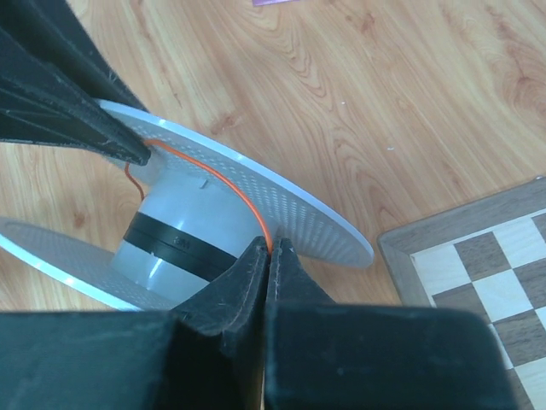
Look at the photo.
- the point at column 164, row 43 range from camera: 41.0 cm
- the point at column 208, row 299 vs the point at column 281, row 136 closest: the point at column 208, row 299
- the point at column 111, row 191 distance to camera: 36.3 cm
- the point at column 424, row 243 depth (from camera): 27.5 cm
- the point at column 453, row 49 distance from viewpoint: 34.8 cm
